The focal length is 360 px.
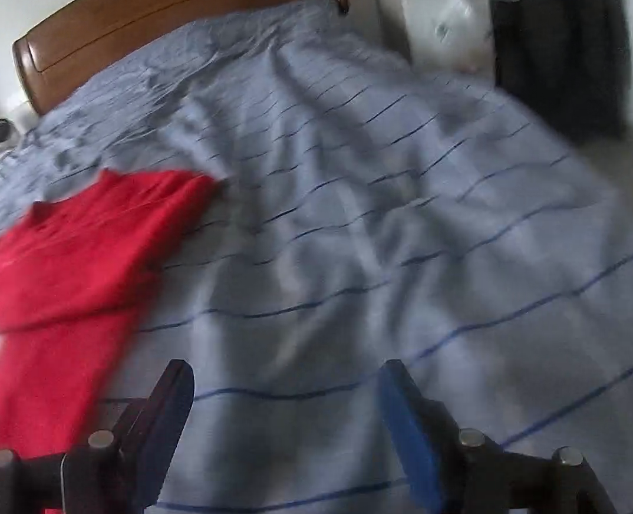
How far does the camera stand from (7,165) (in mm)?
805

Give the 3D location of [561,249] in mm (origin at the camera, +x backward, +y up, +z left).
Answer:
(-150, 5, -122)

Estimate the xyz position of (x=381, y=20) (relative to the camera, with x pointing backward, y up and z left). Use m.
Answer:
(-1.458, 1.142, -0.337)

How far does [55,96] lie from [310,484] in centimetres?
208.4

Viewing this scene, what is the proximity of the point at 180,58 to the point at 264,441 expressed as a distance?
1287 mm

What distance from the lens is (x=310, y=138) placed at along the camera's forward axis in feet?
0.967

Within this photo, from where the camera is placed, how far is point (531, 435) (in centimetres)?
10.1

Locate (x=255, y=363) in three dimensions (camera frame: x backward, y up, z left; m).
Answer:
(-0.154, -0.047, 0.027)

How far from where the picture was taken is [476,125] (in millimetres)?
260

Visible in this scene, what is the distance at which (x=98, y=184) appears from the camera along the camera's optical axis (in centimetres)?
33.8

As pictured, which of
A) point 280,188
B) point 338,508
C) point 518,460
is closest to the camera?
point 518,460

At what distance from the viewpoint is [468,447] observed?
0.069 metres

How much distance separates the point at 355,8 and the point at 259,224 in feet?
5.580

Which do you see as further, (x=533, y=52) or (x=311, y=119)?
(x=533, y=52)

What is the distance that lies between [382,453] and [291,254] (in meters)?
0.123

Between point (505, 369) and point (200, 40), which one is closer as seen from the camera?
point (505, 369)

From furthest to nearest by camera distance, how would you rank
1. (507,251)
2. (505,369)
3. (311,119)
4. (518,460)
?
(311,119)
(507,251)
(505,369)
(518,460)

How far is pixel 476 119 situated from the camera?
10.69 inches

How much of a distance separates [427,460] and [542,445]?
0.217ft

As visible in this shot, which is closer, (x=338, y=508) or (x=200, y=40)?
(x=338, y=508)

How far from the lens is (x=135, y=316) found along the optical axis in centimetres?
19.0

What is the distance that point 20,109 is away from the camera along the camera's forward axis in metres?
1.488

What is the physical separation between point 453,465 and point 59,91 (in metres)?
2.094
